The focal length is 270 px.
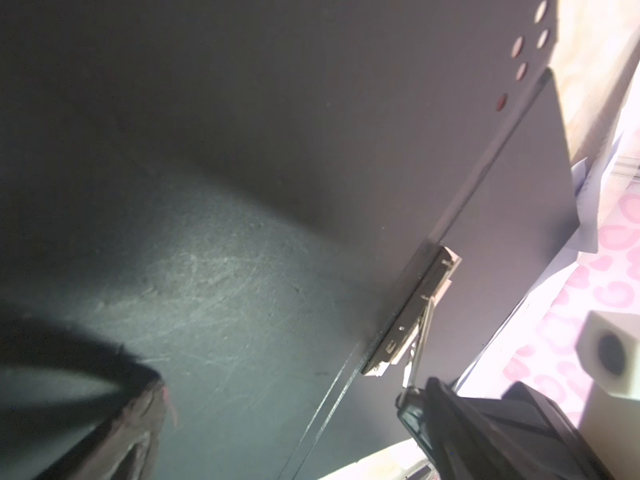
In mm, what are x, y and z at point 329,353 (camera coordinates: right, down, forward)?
(4, 57, 147)

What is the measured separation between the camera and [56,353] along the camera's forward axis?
0.063 meters

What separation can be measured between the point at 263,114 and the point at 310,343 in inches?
3.95

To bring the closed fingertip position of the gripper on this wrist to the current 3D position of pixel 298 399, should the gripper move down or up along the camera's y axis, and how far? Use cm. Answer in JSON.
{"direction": "down", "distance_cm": 3.1}

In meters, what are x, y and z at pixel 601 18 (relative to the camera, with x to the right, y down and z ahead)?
(0.166, -0.123, 0.180)

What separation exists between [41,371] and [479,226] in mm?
224

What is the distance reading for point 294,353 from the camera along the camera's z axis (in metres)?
0.127

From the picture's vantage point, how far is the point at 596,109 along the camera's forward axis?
0.247 m

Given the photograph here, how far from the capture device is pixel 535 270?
354 millimetres

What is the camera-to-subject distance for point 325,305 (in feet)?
0.415

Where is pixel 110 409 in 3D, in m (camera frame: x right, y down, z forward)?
(-0.067, 0.051, 0.079)

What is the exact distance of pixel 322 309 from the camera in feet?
0.415

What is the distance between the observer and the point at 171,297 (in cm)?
7.7

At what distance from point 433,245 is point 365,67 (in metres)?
0.109

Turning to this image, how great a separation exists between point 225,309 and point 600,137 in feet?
1.223

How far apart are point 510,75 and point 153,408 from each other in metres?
0.196

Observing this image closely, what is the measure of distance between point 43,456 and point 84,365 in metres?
0.032

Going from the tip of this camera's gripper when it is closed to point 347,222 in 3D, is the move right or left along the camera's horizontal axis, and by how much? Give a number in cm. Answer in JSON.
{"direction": "right", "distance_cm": 2.2}

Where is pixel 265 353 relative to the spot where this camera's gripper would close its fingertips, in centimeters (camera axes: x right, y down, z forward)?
(-1.3, -0.5, 2.1)

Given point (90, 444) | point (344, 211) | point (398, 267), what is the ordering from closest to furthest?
point (90, 444) < point (344, 211) < point (398, 267)

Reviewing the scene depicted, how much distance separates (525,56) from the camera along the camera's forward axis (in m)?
0.138

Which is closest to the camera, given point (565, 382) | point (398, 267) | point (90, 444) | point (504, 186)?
point (90, 444)

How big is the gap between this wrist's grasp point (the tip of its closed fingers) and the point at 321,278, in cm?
4.3

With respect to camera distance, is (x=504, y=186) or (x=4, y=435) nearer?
(x=4, y=435)

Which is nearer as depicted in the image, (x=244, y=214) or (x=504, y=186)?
(x=244, y=214)

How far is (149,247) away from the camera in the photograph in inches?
2.67

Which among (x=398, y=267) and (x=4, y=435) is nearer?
(x=4, y=435)
